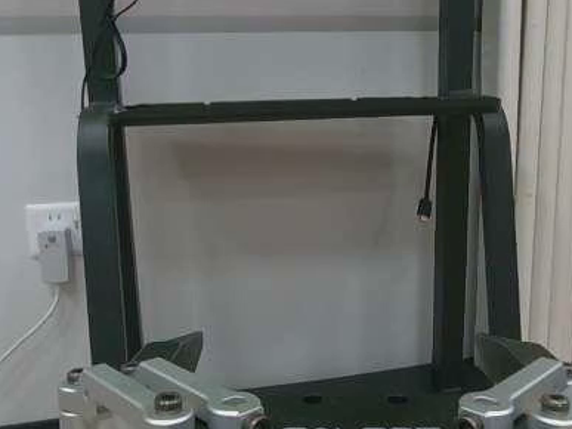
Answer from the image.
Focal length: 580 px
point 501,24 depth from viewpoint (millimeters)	894
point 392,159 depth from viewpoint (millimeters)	1034
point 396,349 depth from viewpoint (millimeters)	1117
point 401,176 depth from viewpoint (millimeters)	1044
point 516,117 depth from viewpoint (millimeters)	923
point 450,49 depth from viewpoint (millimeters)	865
